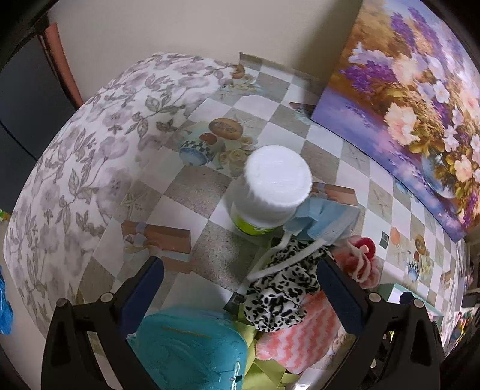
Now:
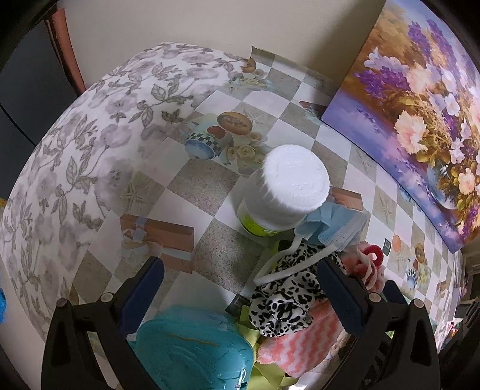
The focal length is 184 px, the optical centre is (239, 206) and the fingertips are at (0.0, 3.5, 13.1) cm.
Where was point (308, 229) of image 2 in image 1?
[299, 226]
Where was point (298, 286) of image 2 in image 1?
[289, 280]
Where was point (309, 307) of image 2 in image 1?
[301, 301]
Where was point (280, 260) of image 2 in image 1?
[273, 257]
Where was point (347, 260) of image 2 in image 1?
[339, 254]
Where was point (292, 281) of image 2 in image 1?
[282, 275]
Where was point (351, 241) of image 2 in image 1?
[342, 235]
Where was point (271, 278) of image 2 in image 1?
[262, 274]
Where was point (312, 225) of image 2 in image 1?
[302, 222]
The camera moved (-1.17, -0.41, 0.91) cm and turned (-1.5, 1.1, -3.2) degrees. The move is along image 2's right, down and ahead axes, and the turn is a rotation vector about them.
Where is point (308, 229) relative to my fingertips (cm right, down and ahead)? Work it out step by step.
Same point in image 1: (299, 226)
Lens distortion: too large to triangulate
Depth by eye ≈ 14.7 cm
Right of the camera ≈ 5.9 cm
Down from the camera ≈ 2.0 cm
From the fingertips = (right, down, depth) − fingertips = (5.9, 2.0, 14.7) − (0.0, 3.5, 13.1) = (5.9, -1.5, 1.6) cm
Between the fingers? no
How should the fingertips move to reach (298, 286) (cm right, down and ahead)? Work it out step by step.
Same point in image 1: (289, 280)
Lens distortion: too large to triangulate
Depth by eye ≈ 12.5 cm
Right of the camera ≈ 4.5 cm
Down from the camera ≈ 6.1 cm
From the fingertips = (right, down, depth) − fingertips = (4.5, 6.1, 12.5) − (0.0, 3.5, 13.1) = (4.5, 2.6, -0.6) cm
Between the fingers? no
